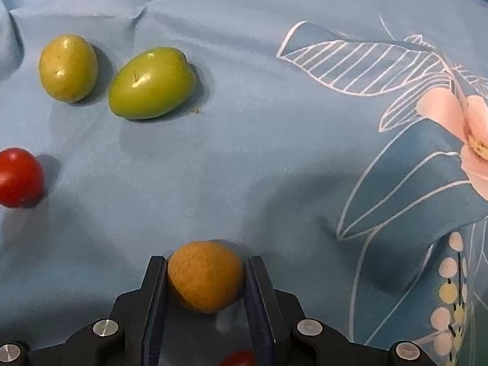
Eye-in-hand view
Question: the green fruit at (155, 83), width
I need it in cm.
Answer: 4.4 centimetres.

Question: Estimate the distance between the camera and the blue floral cloth. I need it in cm.
Answer: 11.8 centimetres.

